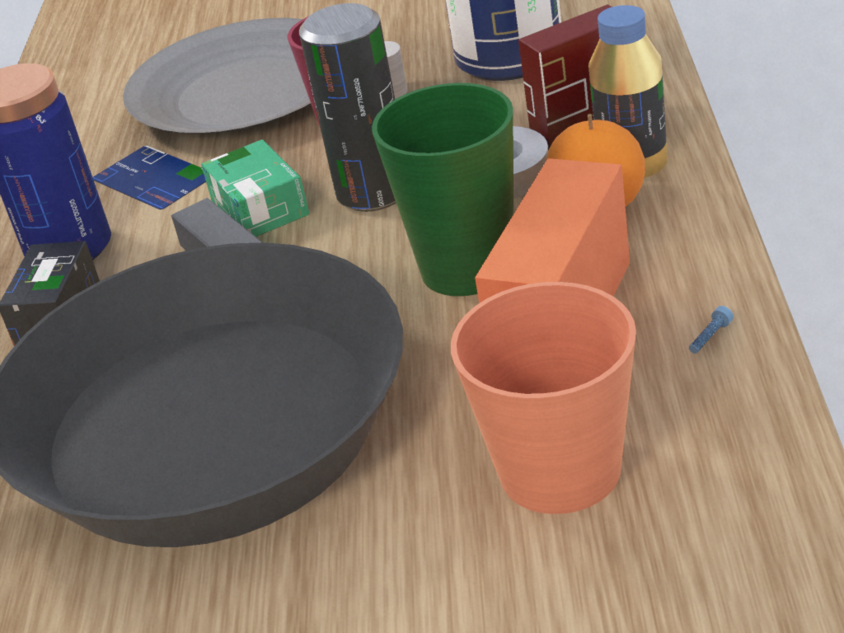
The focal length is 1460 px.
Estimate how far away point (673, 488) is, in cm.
74.9
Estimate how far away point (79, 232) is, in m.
0.98
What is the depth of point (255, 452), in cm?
81.5
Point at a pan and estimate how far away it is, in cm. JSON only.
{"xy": [199, 392], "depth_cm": 86.6}
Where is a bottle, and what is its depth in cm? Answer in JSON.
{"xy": [630, 82], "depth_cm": 94.0}
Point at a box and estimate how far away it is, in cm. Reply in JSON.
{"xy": [255, 188], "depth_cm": 98.8}
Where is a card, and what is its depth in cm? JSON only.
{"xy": [152, 177], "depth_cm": 108.5}
